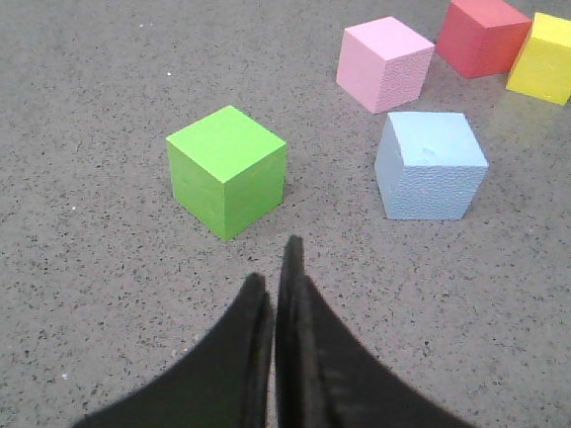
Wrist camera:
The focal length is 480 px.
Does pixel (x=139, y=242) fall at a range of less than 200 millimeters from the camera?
no
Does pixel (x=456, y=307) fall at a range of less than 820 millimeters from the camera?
yes
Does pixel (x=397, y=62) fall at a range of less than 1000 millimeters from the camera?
yes
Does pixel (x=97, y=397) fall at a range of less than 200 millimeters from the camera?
no
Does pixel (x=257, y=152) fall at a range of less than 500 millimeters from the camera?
yes
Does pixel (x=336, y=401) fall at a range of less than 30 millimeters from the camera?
no
